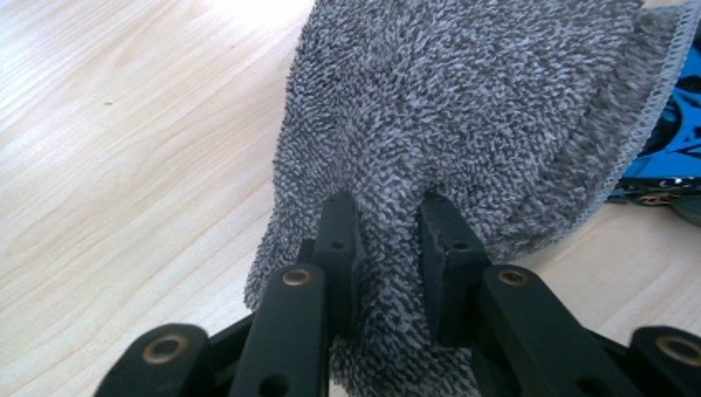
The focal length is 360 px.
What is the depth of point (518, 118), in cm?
9.7
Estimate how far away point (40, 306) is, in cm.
16.8
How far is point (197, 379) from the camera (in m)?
0.06
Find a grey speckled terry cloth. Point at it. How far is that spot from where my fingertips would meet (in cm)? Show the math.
Where the fingertips would meet: pixel (381, 222), depth ≈ 11.4 cm
Grey speckled terry cloth: pixel (485, 101), depth ≈ 9.8 cm
Ahead = object depth − fingertip depth = 9.8 − 11.4 = -1.6 cm
Right of the fingertips ≈ 2.7 cm
Down from the fingertips ≈ -3.4 cm
Total distance = √(ahead² + right² + down²) = √((-1.6)² + 2.7² + (-3.4)²) = 4.6 cm
